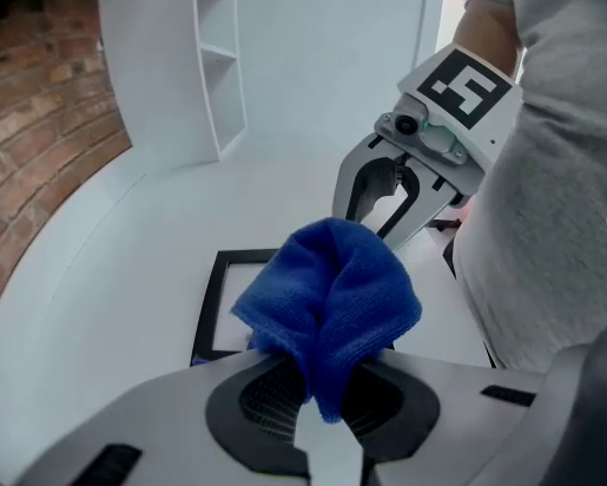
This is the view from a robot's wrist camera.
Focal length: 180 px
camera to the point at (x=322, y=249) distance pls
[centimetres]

11.0cm.

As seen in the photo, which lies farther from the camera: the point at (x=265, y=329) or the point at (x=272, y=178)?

The point at (x=272, y=178).

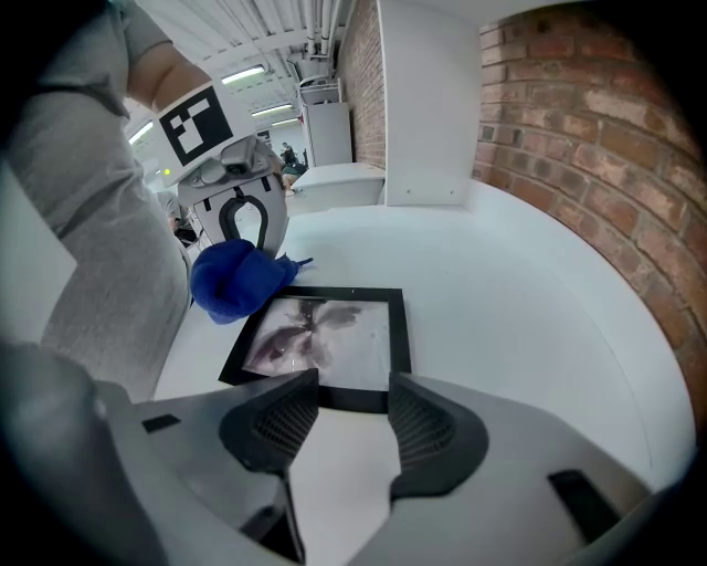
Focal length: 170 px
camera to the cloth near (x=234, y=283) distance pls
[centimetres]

12.4cm.

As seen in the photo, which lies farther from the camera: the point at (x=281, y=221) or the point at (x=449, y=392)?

The point at (x=281, y=221).

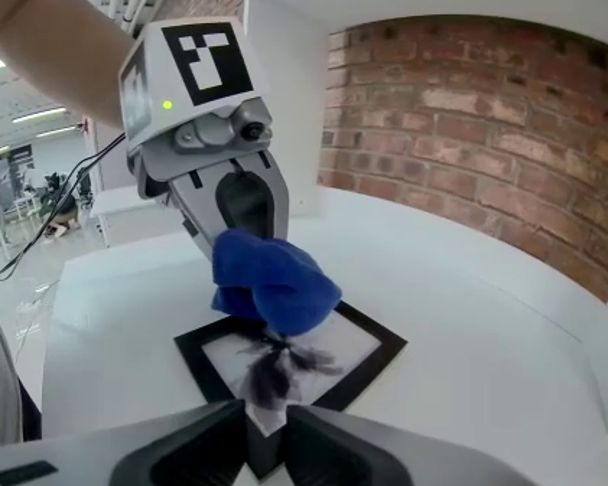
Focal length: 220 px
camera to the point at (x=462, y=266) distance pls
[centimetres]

38.9cm.

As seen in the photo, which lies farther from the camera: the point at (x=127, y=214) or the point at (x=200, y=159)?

The point at (x=127, y=214).

